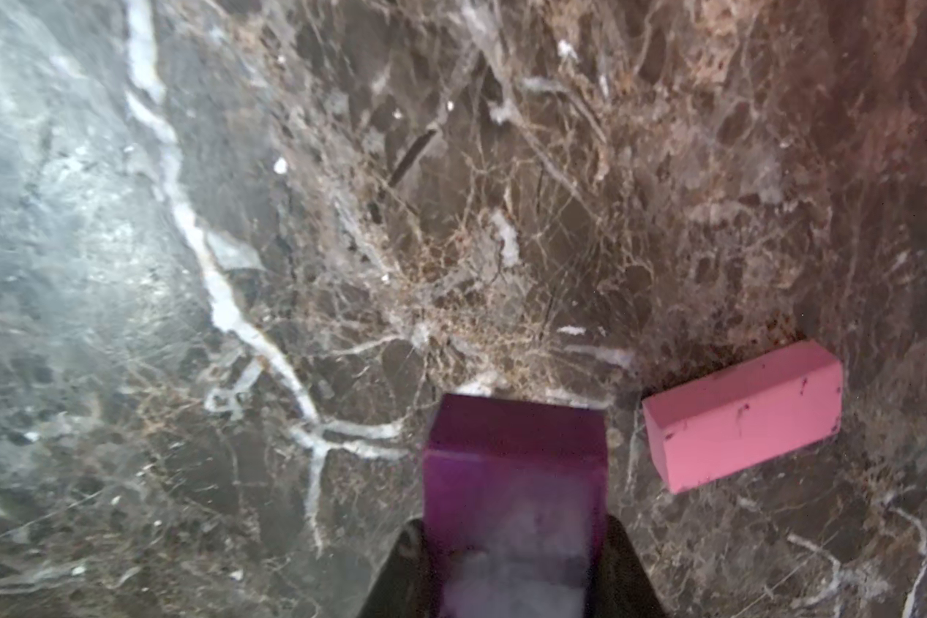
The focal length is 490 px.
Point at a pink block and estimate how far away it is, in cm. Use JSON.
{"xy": [766, 406], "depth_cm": 15.4}
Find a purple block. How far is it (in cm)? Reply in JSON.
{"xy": [512, 458], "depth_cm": 7.6}
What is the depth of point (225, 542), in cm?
15.8
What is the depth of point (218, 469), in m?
0.15
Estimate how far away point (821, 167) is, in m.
0.14
